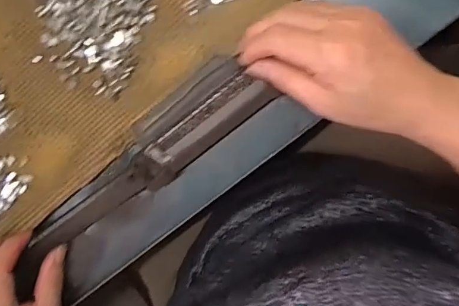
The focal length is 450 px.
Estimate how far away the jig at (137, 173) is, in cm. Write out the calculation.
Endpoints: (15, 291), (267, 84)
Physical size ≈ 26.8 cm
Size in the image = √((267 − 15)² + (291 − 84)²) = 326 px
Distance from the camera = focal length × physical size / size in the image = 450 × 26.8 / 326 = 37.0 cm
